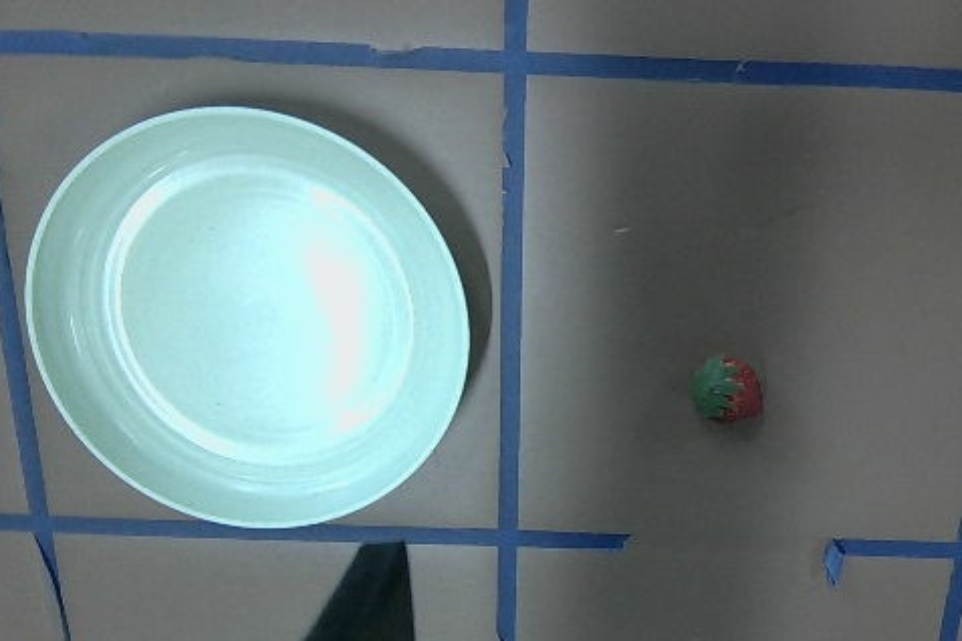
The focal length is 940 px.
Input: How far is it, along the gripper's heading, from the fingertips to the pale mint-green plate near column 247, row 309?
Output: 28.2 centimeters
Input: how far left-right is the pale mint-green plate relative to the hand
Output: 19.4 centimeters to the left
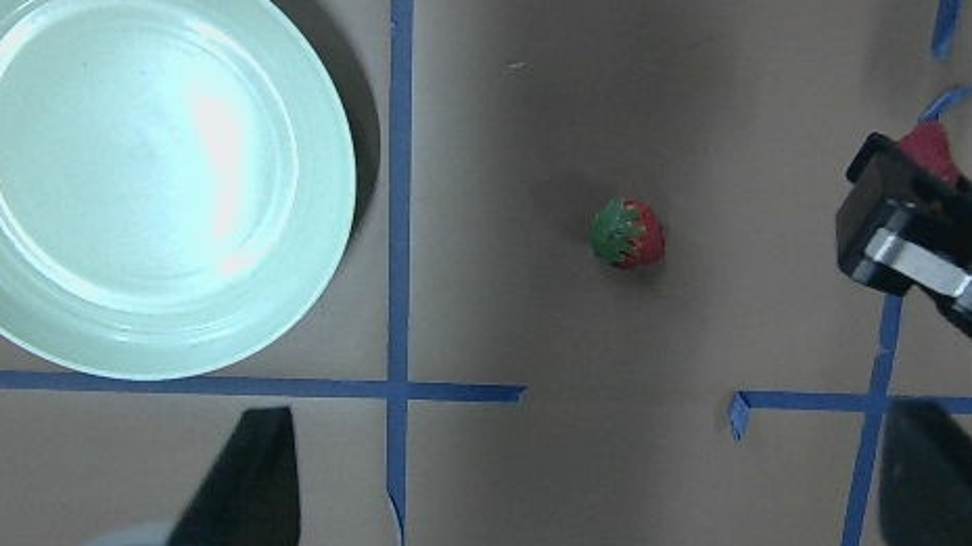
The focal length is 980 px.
Input: How far is it, along the gripper's heading, from the fingertips to the pale mint-green plate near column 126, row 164?
Output: 27.7 centimeters
Input: how far left-right is the pale mint-green plate relative to the hand
Output: 19.2 centimeters to the left
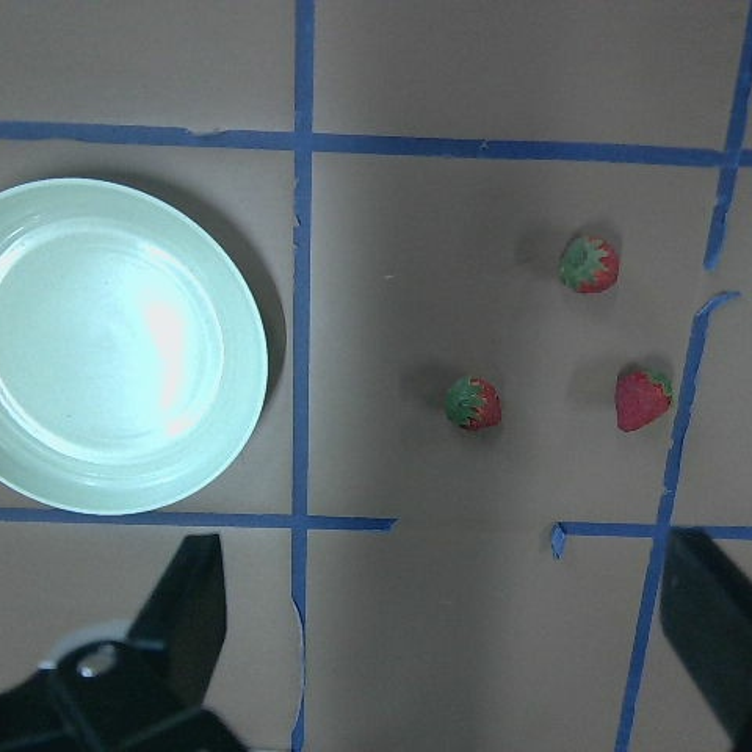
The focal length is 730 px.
Input: How far is it, along the gripper's heading, from the fingertips to the pale mint-green plate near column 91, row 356?
Output: 27.3 centimeters
Input: how far left-right is the pale mint-green plate relative to the hand
Output: 19.3 centimeters to the left
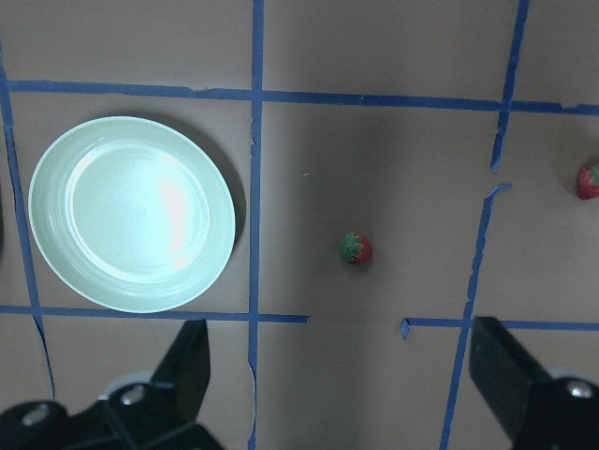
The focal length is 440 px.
Input: How far is it, along the gripper's heading, from the fingertips to the pale mint-green plate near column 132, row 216?
Output: 28.1 centimeters
Input: how far left-right is the pale mint-green plate relative to the hand
Output: 19.4 centimeters to the left
